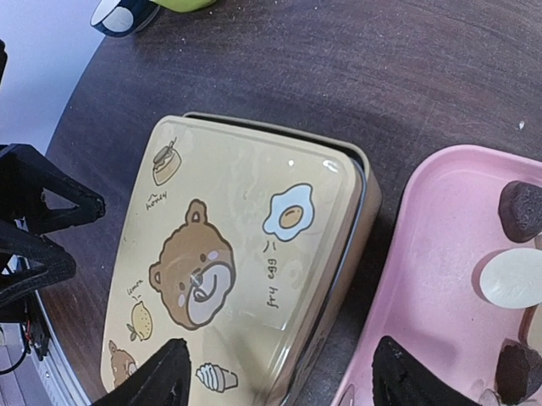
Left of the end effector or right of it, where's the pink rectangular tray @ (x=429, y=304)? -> right
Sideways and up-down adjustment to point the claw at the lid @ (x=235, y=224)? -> left by 17 mm, up by 33 mm
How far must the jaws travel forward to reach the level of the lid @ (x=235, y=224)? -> 37 mm
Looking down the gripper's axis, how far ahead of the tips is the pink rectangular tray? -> 29 mm
